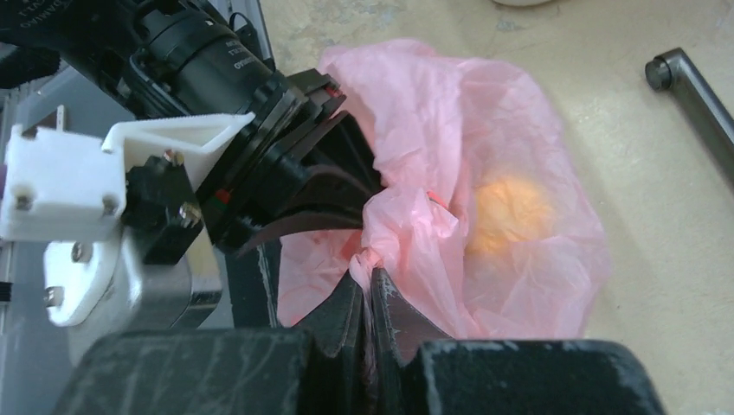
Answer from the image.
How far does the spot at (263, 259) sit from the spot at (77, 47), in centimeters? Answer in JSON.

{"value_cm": 27.6}

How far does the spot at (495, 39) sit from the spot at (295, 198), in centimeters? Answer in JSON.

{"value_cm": 30.3}

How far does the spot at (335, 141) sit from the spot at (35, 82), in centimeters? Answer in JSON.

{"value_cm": 83.6}

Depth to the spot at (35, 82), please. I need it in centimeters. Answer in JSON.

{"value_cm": 71.0}

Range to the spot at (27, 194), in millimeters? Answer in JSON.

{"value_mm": 69}

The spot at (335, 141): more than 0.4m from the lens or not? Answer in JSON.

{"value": false}

